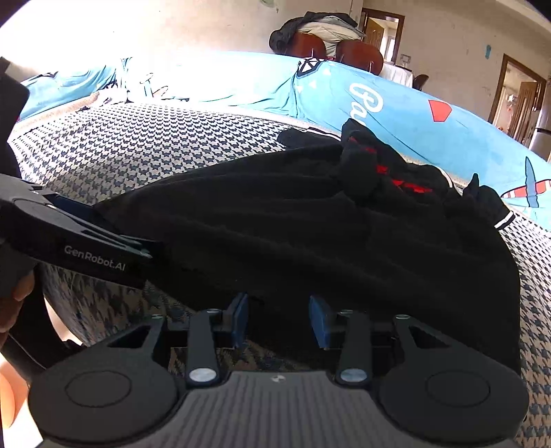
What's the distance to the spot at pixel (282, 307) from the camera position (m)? 0.165 m
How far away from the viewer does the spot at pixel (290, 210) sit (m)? 0.241 m
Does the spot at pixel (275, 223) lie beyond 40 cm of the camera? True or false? false
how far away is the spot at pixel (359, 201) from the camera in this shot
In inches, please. 11.0 in
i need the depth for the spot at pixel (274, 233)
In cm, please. 21.4 cm
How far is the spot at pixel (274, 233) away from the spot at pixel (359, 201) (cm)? 12.1 cm
